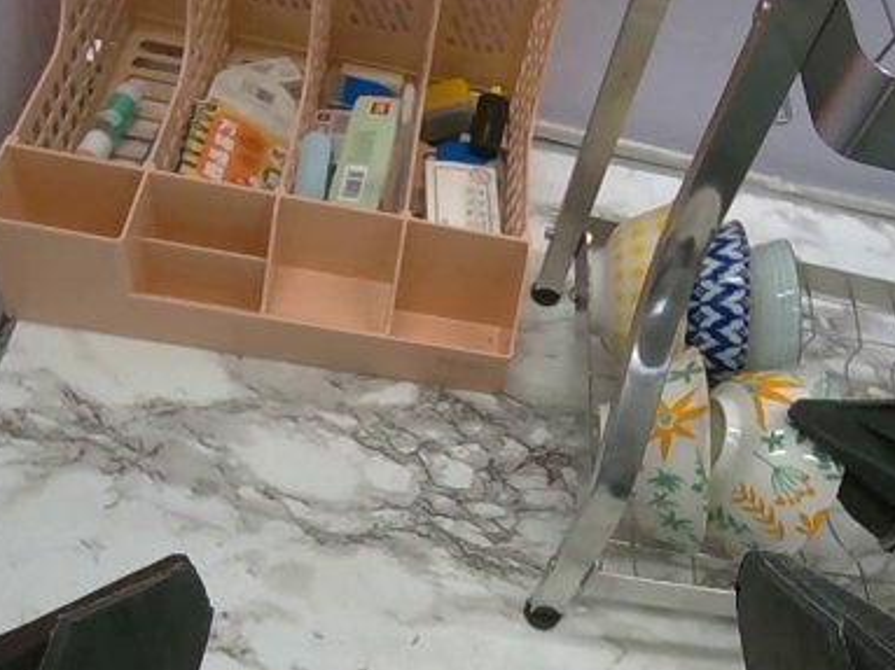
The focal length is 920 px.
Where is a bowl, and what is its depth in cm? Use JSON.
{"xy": [774, 486], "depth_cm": 48.8}
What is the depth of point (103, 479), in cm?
54.1
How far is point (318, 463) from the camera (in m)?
0.58
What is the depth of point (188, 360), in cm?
59.8
